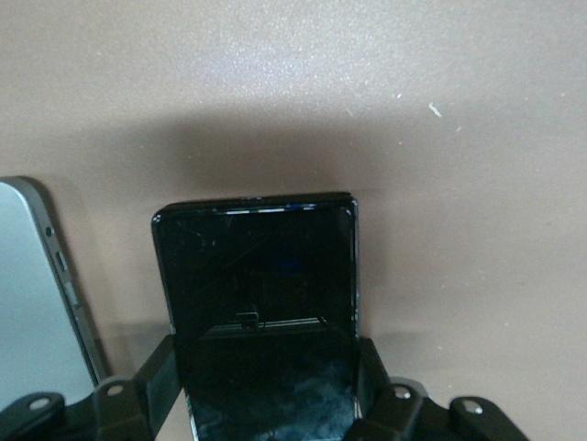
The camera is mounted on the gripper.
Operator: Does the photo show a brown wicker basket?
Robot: Nope.
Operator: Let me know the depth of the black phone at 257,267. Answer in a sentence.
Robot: The black phone at 257,267 lies at roughly 12.8 centimetres from the camera.
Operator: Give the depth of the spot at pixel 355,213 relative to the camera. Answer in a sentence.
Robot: Seen from the camera, the spot at pixel 355,213 lies at a depth of 12.4 centimetres.
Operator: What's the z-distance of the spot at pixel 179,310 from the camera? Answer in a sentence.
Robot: Looking through the camera, the spot at pixel 179,310 is about 13.2 centimetres away.
